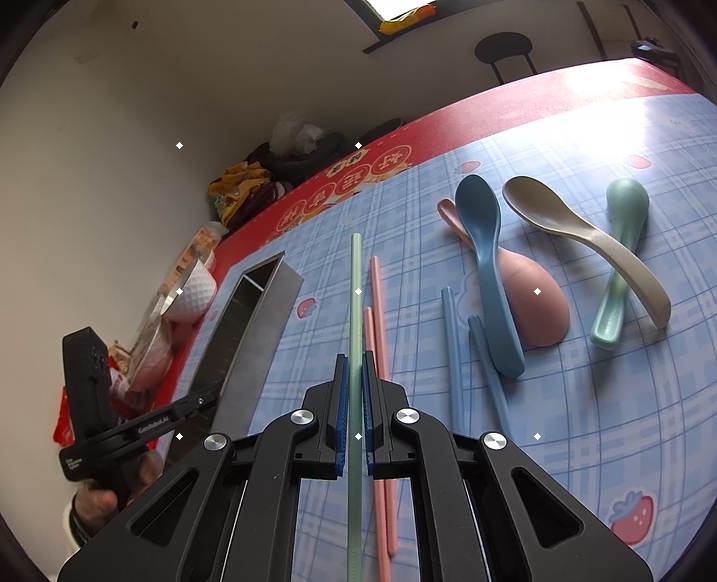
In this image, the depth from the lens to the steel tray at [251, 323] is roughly 9.5 inches.
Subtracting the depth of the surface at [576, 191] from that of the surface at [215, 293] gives 14.7 inches.
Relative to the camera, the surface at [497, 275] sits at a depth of 5.3 inches.
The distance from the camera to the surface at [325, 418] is 3.1 inches.
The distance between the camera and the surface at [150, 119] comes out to 29.8 inches.
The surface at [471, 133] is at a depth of 11.3 inches.
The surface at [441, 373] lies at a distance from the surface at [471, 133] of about 12.0 inches.
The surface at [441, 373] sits 5.9 inches from the camera.
